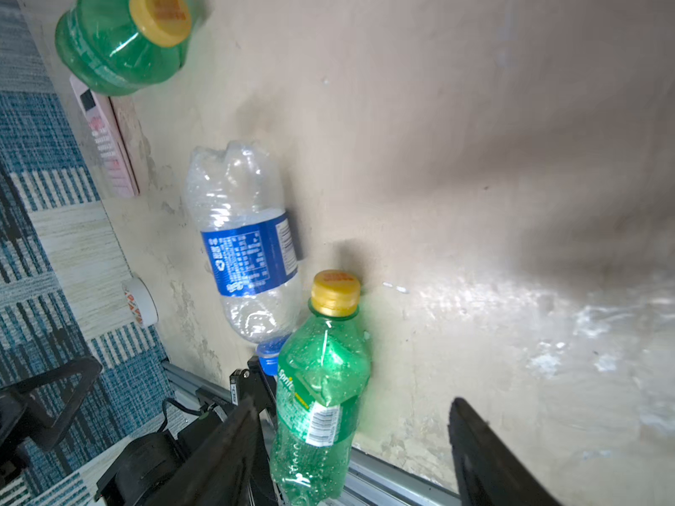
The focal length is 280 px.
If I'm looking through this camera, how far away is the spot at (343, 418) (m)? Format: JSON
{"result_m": 0.174}
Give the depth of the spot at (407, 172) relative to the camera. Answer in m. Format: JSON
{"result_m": 0.142}
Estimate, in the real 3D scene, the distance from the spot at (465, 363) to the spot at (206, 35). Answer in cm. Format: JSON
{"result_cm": 27.2}
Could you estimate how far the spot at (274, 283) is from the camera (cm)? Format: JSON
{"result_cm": 19.1}
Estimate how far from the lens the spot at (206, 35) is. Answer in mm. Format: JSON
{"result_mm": 212}
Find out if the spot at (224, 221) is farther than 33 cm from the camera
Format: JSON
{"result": false}
